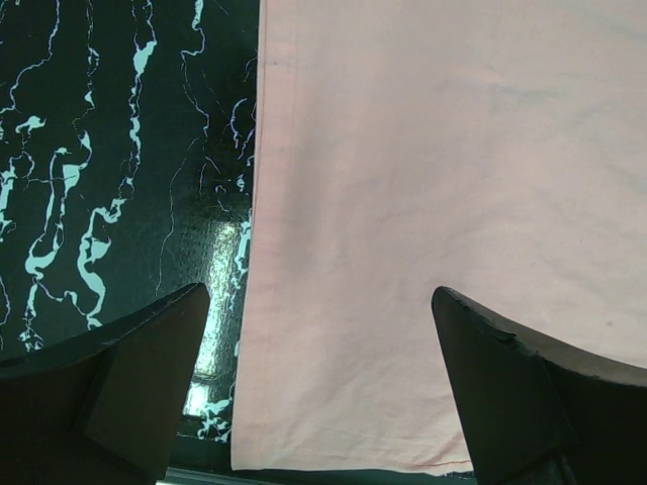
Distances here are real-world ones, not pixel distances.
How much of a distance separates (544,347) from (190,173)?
28.8 cm

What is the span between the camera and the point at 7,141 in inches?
11.98

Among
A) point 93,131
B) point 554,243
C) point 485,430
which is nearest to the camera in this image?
point 485,430

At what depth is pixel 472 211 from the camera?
333 millimetres

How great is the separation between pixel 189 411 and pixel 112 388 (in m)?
0.273

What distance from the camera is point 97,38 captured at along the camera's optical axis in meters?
0.305

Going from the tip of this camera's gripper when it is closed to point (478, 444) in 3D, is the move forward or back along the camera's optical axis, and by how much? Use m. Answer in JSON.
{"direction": "back", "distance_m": 0.042}

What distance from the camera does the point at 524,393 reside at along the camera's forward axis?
8.3 centimetres

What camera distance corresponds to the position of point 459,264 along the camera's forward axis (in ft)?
1.099

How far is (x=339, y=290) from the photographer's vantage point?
1.080 feet

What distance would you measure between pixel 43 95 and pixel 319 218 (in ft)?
0.776

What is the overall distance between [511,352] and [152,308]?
9.6 cm

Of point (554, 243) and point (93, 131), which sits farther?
point (554, 243)

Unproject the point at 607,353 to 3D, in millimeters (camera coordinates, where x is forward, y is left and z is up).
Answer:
(348, -252, -96)

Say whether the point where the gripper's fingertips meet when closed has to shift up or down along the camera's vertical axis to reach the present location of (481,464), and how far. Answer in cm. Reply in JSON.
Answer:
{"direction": "down", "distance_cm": 4.0}

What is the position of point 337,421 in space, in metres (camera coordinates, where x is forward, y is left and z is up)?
(0.335, -0.010, -0.150)

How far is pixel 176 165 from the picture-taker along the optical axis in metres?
0.314

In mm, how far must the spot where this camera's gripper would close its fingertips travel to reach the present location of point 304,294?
180

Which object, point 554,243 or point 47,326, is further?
point 554,243

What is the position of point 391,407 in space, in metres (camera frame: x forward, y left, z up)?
(0.338, -0.057, -0.139)

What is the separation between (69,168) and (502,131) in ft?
1.166

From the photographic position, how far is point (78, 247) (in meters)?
0.312

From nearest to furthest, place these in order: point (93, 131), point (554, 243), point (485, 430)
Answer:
1. point (485, 430)
2. point (93, 131)
3. point (554, 243)

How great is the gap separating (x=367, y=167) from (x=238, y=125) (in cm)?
11.0

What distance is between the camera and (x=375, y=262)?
330mm

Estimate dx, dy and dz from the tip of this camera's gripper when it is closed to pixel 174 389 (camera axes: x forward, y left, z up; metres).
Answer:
(-0.032, 0.043, -0.024)

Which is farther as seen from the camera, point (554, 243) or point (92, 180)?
point (554, 243)
